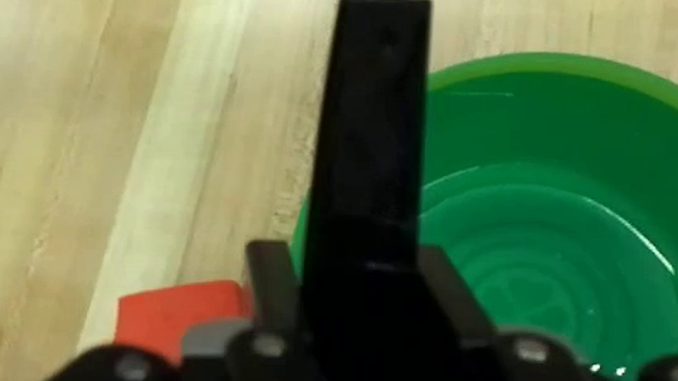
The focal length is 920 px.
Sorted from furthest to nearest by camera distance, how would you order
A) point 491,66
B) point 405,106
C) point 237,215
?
point 237,215, point 491,66, point 405,106

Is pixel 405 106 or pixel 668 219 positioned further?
pixel 668 219

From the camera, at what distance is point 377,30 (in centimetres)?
16.5

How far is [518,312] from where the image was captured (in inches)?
10.84

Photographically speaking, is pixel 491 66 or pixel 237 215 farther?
pixel 237 215

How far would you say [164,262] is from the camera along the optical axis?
30.3cm

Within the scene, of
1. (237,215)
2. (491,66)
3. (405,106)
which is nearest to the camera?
(405,106)

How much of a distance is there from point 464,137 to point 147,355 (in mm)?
171

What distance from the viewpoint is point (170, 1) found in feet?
1.114

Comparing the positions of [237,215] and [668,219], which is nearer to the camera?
[668,219]

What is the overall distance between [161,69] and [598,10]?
0.148 meters

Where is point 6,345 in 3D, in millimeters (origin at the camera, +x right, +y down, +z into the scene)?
(-111, 52, 297)

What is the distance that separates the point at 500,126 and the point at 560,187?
0.088ft

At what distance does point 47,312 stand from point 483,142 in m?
0.151

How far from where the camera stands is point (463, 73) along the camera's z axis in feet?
0.842

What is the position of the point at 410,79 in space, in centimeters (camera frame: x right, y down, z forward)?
(1.2, -1.9, 16.2)

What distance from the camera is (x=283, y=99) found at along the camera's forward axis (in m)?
0.320

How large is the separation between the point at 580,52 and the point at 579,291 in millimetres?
84

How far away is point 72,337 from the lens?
29.6 centimetres

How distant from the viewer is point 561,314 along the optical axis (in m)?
0.273

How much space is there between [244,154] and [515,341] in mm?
191

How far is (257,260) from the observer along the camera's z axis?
0.518 ft

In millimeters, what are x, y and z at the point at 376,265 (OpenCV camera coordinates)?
(6, 12, 154)
